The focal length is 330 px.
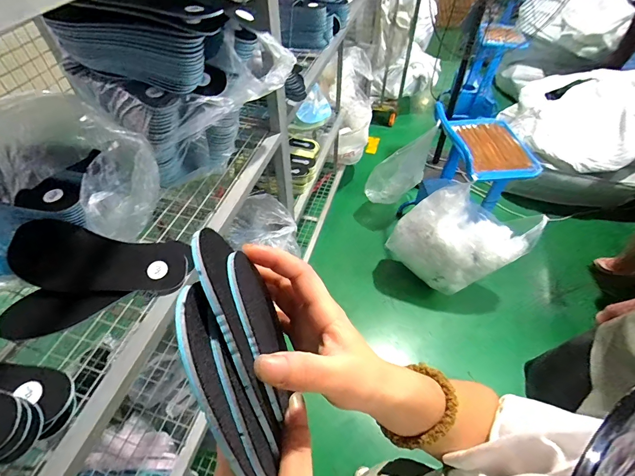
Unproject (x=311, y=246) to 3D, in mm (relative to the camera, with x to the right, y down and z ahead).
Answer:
(-27, 38, 1505)

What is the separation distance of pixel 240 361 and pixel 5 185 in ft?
1.746

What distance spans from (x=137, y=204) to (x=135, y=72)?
202 mm

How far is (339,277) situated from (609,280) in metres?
1.185

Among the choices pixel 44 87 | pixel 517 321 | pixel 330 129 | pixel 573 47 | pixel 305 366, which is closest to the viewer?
pixel 305 366

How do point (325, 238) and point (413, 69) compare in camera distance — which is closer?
point (325, 238)

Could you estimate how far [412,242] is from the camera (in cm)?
133.2

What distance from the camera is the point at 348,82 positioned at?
1.485 m

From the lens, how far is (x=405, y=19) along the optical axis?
1683mm

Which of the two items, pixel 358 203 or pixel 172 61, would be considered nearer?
pixel 172 61

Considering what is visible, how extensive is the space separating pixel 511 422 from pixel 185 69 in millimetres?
590

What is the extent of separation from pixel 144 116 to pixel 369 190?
129.9 cm

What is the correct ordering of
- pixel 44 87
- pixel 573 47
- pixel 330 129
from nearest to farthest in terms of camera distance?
pixel 44 87, pixel 330 129, pixel 573 47

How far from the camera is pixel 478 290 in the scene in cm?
160.2

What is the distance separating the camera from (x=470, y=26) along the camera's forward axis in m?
1.292

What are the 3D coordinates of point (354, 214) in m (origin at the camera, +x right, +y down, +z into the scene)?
(0.211, -0.136, 1.917)

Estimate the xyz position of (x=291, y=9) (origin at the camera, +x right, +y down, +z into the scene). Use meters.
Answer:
(-0.073, -0.638, 0.936)

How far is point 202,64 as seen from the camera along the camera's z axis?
51.5 centimetres

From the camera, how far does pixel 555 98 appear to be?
1.615 metres

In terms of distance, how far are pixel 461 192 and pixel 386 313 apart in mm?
599

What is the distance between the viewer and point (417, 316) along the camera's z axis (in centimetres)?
145.9

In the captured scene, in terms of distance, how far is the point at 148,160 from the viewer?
0.513 meters

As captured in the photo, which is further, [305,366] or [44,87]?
[44,87]
